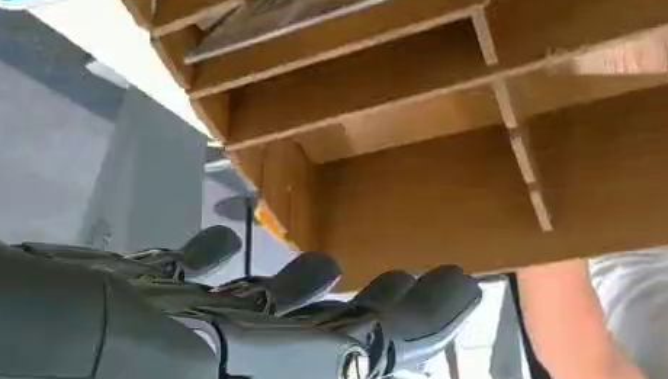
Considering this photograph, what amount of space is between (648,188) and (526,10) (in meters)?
0.088

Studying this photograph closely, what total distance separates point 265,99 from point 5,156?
2194 mm

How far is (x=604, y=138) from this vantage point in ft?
0.829

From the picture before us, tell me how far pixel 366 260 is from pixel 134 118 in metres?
1.269

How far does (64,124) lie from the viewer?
193.5cm

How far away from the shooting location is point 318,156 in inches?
11.62

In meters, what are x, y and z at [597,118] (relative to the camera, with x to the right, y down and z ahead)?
(0.105, -0.029, 0.256)

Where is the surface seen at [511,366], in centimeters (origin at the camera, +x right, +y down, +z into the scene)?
(94.0, 94.0, 350.6)

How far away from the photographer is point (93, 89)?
5.762ft

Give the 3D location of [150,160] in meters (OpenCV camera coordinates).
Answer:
(-0.419, -0.066, 1.403)

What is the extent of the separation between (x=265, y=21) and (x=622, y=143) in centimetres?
16.1

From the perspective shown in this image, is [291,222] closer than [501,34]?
No

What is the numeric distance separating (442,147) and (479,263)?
5.4cm

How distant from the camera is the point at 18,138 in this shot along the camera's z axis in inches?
78.84

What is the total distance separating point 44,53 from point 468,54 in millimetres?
1631

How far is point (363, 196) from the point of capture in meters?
0.284

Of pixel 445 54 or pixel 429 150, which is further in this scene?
pixel 429 150

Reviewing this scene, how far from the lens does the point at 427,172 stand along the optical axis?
0.907 feet

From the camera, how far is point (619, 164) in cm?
24.7

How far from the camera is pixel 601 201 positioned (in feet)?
0.802

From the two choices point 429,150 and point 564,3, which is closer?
point 564,3
